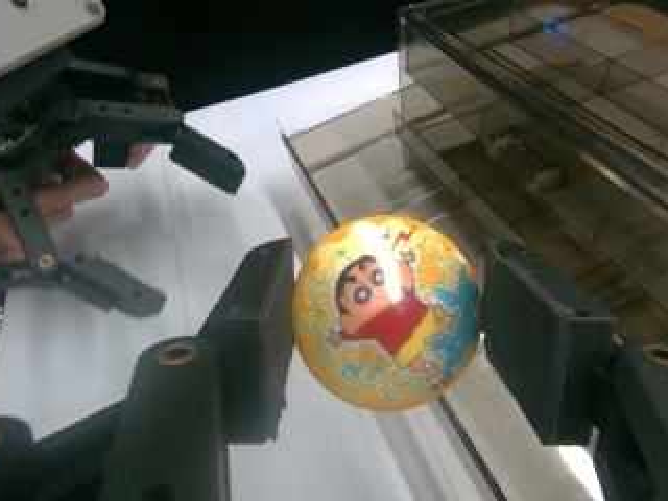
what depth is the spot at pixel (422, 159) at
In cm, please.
I'd say 25.2 centimeters.

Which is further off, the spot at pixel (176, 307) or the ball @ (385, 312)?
It would be the spot at pixel (176, 307).

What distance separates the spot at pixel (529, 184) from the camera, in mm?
The camera is 155 millimeters from the spot at pixel (529, 184).

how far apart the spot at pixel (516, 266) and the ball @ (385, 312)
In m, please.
The distance is about 0.026 meters.

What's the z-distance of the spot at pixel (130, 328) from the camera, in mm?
It's 251 millimeters away.

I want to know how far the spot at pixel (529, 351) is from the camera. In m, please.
Approximately 0.076 meters.

